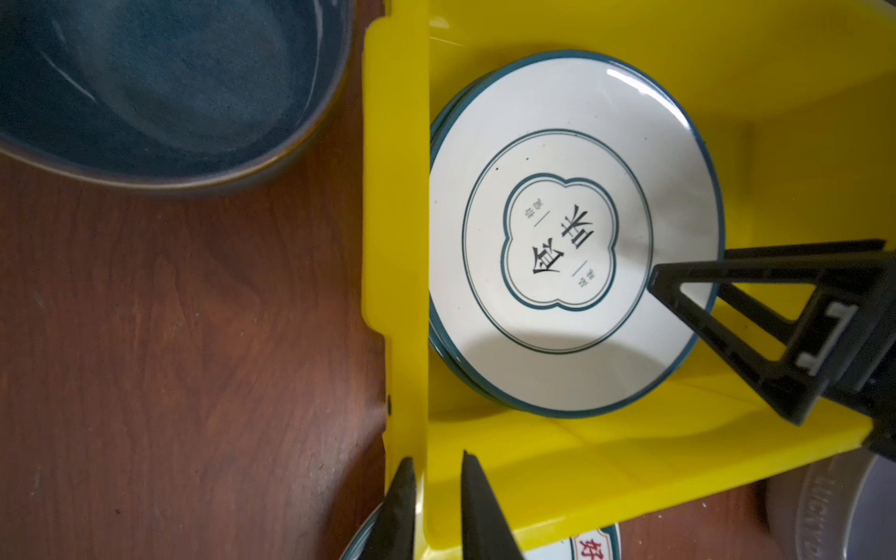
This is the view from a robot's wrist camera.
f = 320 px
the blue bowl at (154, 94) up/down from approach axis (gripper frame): Up by 9.9 cm
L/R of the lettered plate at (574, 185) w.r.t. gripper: Right
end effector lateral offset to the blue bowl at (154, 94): Left by 13.4 cm
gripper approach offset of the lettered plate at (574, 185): 14.3 cm
